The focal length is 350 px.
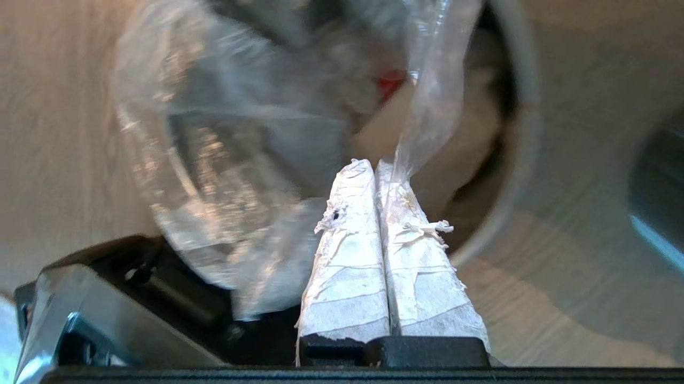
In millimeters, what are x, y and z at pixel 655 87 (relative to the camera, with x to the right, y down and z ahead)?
(332, -113, 369)

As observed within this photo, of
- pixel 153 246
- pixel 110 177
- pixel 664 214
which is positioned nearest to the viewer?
pixel 664 214

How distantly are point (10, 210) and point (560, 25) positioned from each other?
1.202 meters

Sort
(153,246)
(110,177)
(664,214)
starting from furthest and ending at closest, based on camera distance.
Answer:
1. (110,177)
2. (153,246)
3. (664,214)

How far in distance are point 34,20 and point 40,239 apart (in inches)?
20.34

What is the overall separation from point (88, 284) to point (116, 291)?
0.045 meters

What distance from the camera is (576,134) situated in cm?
40.6

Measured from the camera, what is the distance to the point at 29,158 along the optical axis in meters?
0.768

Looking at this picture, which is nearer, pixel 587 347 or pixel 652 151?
pixel 652 151

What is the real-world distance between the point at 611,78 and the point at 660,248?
189 mm

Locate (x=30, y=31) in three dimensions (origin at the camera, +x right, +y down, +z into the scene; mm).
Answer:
(-604, -308, 657)

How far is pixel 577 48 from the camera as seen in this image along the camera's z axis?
1.252 feet

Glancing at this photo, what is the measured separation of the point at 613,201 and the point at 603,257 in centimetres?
7.6

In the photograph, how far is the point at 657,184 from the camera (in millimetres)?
358

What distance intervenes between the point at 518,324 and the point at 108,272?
542 mm

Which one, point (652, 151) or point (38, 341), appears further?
point (38, 341)

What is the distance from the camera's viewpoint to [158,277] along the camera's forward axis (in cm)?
40.3

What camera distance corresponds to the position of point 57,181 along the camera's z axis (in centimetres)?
75.8

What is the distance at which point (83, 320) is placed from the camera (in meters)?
0.425

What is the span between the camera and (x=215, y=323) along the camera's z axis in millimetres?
381

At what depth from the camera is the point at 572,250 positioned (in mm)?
446

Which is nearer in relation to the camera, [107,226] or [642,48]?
[642,48]

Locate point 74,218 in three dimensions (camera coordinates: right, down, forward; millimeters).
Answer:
(-615, 61, 775)
